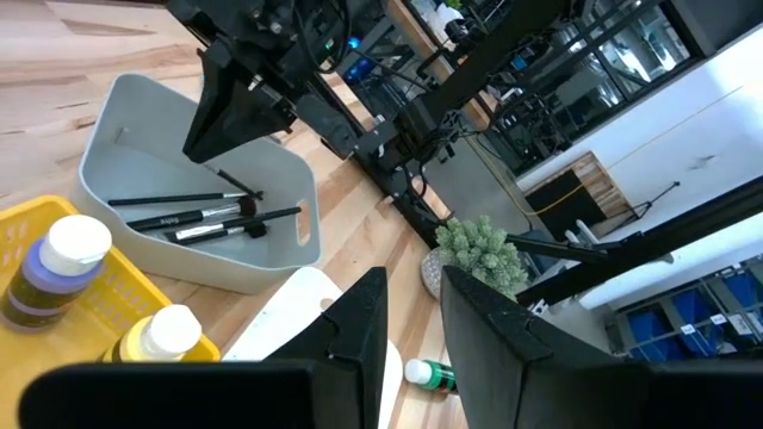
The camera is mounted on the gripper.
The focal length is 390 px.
Horizontally, does moving the gripper right lead toward the yellow bottle at [165, 334]? (Y/N)
Answer: N.
Judging by the image, which way, down or up, should the yellow bottle at [165, 334] go to reach the purple bottle at [62, 263]?
Answer: up
Looking at this image, is the gripper to the left of the purple bottle at [62, 263]? (Y/N)
Answer: N.
In the direction the gripper is pointing, would moving 20 centimetres take the fingertips beyond the purple bottle at [62, 263]? (Y/N)
Answer: Y.
